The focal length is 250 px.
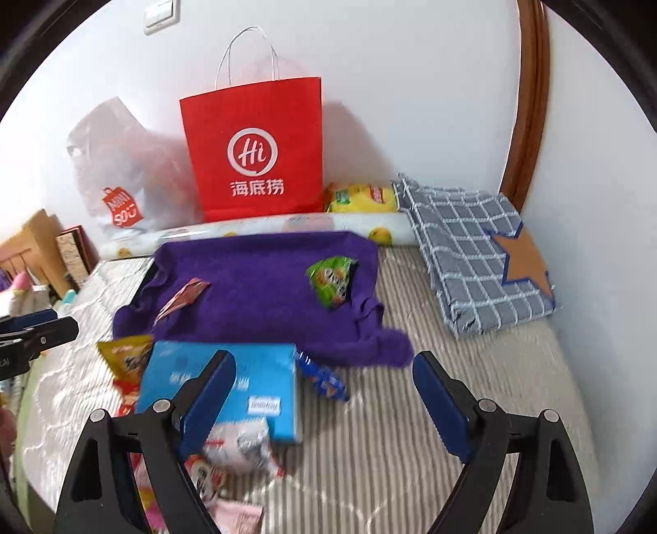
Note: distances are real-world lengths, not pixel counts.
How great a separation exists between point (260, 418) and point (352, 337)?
0.144m

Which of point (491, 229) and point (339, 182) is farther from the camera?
point (339, 182)

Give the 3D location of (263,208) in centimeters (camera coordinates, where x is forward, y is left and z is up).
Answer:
(42.4, 10.7, 13.6)

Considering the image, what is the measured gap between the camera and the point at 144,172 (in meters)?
0.324

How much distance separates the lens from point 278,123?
0.316m

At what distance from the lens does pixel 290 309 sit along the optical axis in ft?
1.055

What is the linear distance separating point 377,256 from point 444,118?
1.150 feet

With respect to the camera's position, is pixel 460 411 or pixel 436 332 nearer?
pixel 460 411

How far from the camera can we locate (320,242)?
15.47 inches

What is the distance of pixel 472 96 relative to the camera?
35.3 centimetres

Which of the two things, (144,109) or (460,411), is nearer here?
(460,411)

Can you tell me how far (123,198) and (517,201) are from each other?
866mm

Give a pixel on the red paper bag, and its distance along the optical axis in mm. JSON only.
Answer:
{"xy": [255, 148], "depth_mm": 347}

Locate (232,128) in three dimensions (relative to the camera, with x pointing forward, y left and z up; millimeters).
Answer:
(320, 142, 244)

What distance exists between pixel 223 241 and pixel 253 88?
0.249m

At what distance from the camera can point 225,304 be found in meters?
0.327

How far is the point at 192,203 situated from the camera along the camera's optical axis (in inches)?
17.22

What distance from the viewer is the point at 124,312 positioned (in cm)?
26.5

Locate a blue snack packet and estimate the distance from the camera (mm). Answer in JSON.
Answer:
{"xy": [324, 377], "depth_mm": 210}
